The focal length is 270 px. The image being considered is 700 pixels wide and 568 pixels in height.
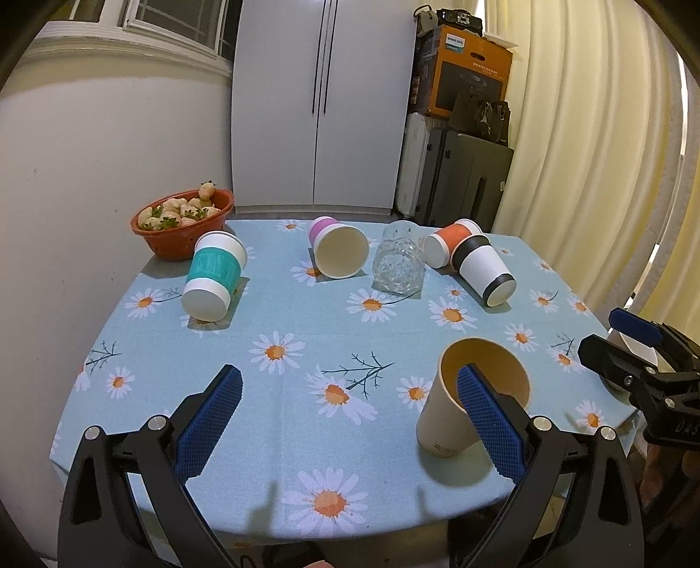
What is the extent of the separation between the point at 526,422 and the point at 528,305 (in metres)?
0.381

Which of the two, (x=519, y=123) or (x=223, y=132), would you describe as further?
(x=223, y=132)

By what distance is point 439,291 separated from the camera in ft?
1.221

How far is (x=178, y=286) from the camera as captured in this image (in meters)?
0.323

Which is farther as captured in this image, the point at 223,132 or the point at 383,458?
the point at 223,132

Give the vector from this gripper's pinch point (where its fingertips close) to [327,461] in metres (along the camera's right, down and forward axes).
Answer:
(-0.018, 0.096, 0.049)

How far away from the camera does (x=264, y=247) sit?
422 millimetres

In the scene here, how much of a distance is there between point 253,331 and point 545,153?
4.085 ft

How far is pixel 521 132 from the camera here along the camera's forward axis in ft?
2.968

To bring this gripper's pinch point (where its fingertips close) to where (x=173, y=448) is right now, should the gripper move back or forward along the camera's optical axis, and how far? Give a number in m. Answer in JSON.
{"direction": "back", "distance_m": 0.076}

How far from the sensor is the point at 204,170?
1.080 m

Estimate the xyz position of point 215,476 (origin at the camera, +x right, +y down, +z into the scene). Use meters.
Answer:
(-0.105, 0.142, 0.152)

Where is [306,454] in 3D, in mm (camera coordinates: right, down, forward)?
(-35, 127, 182)

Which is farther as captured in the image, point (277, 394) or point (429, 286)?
point (429, 286)

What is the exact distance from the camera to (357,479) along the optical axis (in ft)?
0.554

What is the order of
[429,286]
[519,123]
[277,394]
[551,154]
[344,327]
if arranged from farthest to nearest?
1. [519,123]
2. [551,154]
3. [429,286]
4. [344,327]
5. [277,394]

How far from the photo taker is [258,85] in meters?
1.107

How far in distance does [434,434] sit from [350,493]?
7.7cm

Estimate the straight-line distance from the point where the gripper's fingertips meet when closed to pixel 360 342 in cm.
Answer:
15.5

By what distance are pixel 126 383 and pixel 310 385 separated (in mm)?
198

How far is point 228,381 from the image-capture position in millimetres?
91

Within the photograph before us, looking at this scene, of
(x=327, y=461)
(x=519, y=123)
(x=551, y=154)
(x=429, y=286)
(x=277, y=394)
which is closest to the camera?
(x=327, y=461)

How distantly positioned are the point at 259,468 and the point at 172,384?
120mm

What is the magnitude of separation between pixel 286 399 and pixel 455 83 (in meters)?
1.475

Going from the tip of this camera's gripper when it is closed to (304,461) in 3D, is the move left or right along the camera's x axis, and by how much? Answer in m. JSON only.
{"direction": "left", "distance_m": 0.036}

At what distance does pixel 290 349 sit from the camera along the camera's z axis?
0.875ft

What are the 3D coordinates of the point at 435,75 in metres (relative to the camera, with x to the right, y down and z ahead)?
(0.411, -1.057, 0.953)
